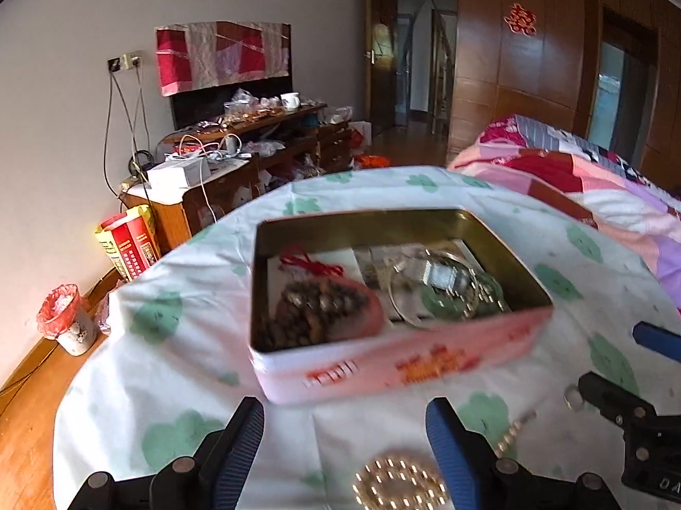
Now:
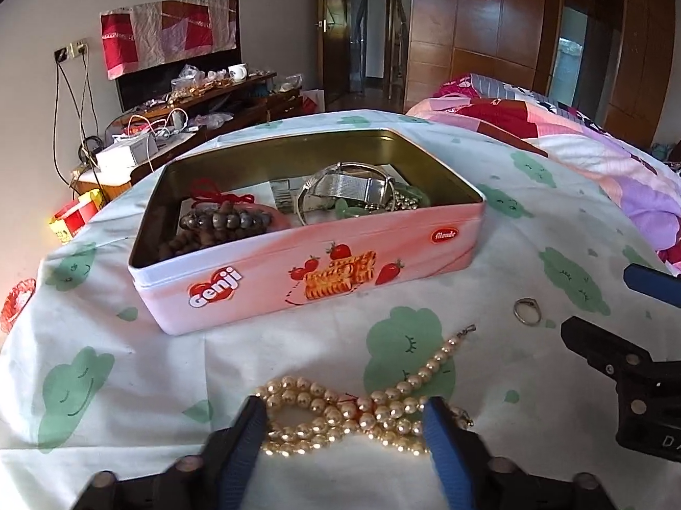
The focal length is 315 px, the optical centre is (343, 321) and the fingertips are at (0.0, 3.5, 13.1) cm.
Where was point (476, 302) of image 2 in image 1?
[536, 389]
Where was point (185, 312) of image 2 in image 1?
[297, 390]
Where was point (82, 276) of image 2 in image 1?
[170, 327]
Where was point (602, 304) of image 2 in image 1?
[634, 385]
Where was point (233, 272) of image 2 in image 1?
[350, 364]
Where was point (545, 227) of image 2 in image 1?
[594, 309]
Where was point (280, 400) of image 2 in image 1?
[386, 475]
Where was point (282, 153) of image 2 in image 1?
[367, 225]
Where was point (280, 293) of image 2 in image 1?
[381, 378]
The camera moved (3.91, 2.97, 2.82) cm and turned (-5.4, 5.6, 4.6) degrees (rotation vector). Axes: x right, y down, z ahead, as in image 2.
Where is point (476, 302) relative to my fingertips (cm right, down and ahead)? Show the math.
Match in image 1: (536, 389)
Lens distortion: too large to triangulate
Depth ≈ 17.0 cm
Right of the camera ≈ 7.7 cm
Down from the camera ≈ -1.1 cm
From the fingertips = (right, down, depth) − fingertips = (7.7, -1.1, 17.0) − (0.0, 3.5, 13.1) = (7.7, -4.6, 3.9) cm
Between the fingers? no
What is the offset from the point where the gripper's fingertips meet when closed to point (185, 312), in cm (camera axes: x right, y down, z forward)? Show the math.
Match in image 1: (297, 390)
Lens distortion: too large to triangulate
Depth ≈ 14.2 cm
Right of the camera ≈ -7.8 cm
Down from the camera ≈ -0.4 cm
From the fingertips = (right, down, depth) − fingertips = (-7.8, -0.4, 14.2) − (0.0, 3.5, 13.1) = (-7.8, -3.9, 1.1) cm
Between the fingers? no
